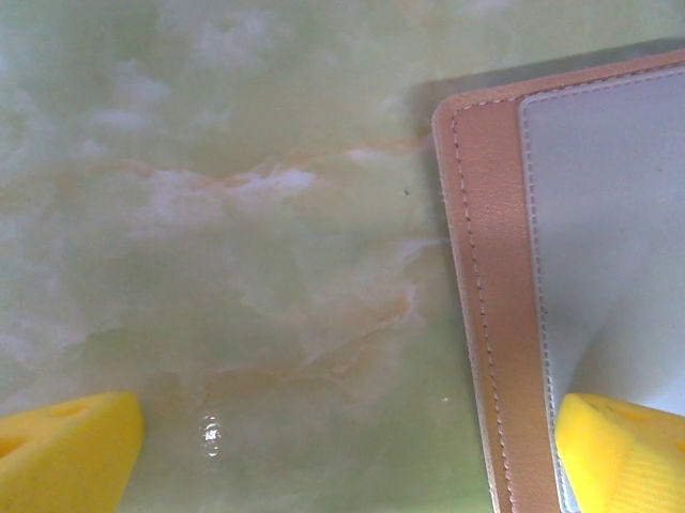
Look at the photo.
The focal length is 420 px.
Q1. At what distance from the camera does the spot at (425,158) appear?
A1. Looking through the camera, the spot at (425,158) is about 9.1cm away.

Q2. At what distance from the camera does the spot at (59,123) appear?
A2. Looking through the camera, the spot at (59,123) is about 8.7cm away.

Q3. At what distance from the camera does the spot at (660,436) appear?
A3. Looking through the camera, the spot at (660,436) is about 6.9cm away.

Q4. At what distance from the camera does the spot at (225,369) appear?
A4. Looking through the camera, the spot at (225,369) is about 9.4cm away.

Q5. At what distance from the camera does the spot at (486,27) appear?
A5. Looking through the camera, the spot at (486,27) is about 8.9cm away.

Q6. At what distance from the camera does the spot at (569,90) appear?
A6. Looking through the camera, the spot at (569,90) is about 8.9cm away.

Q7. How far are the spot at (486,27) and the spot at (425,158) from each other?
A7. The estimated distance from the spot at (425,158) to the spot at (486,27) is 3.0cm.

